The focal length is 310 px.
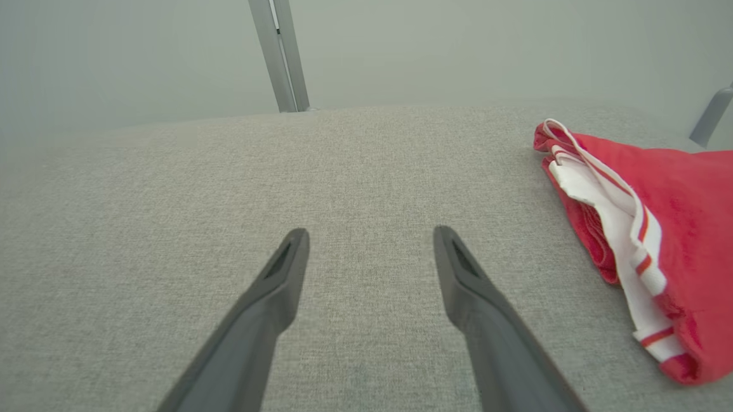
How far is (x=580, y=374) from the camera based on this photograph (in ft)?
0.48

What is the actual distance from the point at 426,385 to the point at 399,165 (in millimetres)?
181

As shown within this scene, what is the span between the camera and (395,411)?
0.464ft

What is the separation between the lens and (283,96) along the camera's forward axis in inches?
28.66

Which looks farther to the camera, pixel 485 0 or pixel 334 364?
pixel 485 0

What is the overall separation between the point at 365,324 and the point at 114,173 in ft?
1.01

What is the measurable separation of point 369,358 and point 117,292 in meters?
0.17

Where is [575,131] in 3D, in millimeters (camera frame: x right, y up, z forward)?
(211, 75, 315)

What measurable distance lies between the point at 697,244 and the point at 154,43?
0.87 m

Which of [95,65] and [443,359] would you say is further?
[95,65]

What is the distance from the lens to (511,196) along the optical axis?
0.788 ft

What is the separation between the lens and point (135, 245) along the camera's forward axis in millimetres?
224

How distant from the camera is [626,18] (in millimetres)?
606

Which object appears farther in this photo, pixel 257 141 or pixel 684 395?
pixel 257 141

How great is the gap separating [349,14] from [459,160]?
1.623 feet

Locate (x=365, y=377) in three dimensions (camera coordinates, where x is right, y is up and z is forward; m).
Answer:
(-0.001, -0.085, 0.152)

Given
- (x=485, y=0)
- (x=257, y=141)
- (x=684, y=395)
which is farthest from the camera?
(x=485, y=0)

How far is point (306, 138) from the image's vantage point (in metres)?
0.34

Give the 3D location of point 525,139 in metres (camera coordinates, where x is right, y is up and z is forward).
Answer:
(0.155, 0.065, 0.307)

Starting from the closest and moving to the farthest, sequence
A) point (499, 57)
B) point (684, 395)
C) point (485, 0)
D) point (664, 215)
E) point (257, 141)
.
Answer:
point (684, 395)
point (664, 215)
point (257, 141)
point (485, 0)
point (499, 57)

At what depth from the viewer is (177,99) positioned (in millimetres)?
720

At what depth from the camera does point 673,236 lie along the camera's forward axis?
0.17 metres

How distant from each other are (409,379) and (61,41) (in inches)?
37.36
